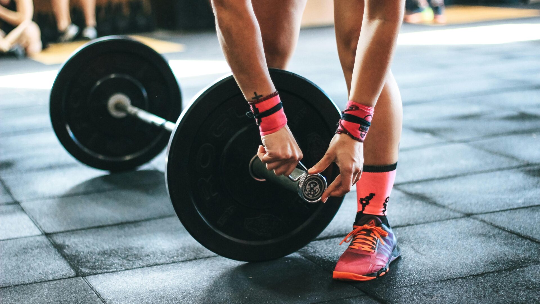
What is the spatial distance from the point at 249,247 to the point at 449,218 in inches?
25.0

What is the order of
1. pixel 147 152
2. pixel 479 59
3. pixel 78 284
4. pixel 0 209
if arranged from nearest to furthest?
pixel 78 284 → pixel 0 209 → pixel 147 152 → pixel 479 59

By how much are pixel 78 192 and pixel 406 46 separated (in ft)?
13.6

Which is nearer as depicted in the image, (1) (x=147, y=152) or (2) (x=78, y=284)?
(2) (x=78, y=284)

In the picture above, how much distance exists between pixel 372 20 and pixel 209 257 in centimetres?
71

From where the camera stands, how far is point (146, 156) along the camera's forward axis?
2164 millimetres

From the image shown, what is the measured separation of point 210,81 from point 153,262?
2.80 metres

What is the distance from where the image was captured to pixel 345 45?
51.1 inches

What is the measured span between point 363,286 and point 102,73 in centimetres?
135

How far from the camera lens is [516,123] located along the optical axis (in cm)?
253

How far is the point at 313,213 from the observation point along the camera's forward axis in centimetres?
133

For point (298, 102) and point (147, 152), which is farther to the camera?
point (147, 152)

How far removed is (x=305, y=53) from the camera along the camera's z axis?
5.30m

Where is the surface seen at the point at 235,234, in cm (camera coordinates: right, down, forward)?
(-8, 19, 127)

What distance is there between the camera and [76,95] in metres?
2.05

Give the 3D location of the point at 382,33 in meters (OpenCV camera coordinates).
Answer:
(0.22, -0.24, 1.08)

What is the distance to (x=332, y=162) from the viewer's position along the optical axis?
1.10 meters

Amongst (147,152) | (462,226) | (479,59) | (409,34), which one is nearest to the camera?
(462,226)

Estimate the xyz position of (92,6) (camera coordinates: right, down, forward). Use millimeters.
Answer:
(-2217, -1816, 6824)

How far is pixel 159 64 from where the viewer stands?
211 cm

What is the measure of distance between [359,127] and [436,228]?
606mm

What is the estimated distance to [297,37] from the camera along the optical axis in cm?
139

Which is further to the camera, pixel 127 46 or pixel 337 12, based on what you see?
pixel 127 46
